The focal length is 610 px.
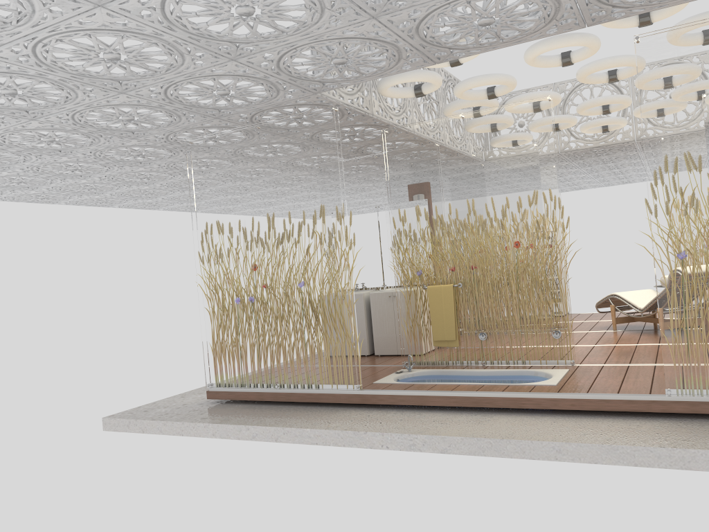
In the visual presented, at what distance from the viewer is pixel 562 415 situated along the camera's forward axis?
188 inches

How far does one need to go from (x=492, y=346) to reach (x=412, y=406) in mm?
1252

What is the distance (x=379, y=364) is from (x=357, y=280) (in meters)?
1.67

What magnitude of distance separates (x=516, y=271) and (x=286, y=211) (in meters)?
2.35

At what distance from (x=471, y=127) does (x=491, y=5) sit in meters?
2.16

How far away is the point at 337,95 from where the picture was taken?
621 cm

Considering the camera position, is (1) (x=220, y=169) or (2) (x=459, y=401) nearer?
(2) (x=459, y=401)

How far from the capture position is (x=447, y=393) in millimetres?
5203

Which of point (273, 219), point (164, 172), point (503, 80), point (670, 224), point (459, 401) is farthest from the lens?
point (164, 172)

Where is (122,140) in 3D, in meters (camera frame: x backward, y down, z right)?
(-6.98, -1.43, -2.64)

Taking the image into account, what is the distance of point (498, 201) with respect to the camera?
20.3 ft

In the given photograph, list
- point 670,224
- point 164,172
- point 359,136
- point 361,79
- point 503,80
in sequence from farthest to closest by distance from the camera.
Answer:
point 164,172 → point 359,136 → point 503,80 → point 361,79 → point 670,224

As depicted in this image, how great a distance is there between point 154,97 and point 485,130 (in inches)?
126

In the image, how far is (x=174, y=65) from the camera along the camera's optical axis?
474 centimetres

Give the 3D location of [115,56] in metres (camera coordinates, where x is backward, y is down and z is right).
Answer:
(-4.45, -1.52, -1.73)

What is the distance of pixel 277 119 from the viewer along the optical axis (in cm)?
588

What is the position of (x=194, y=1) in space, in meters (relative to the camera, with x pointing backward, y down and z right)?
(-3.70, -1.60, -0.97)

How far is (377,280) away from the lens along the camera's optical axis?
820 cm

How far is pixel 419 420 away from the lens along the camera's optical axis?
4985mm

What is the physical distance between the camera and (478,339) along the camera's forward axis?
20.8ft

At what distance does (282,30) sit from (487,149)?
2.73m

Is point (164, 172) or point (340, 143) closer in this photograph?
point (340, 143)
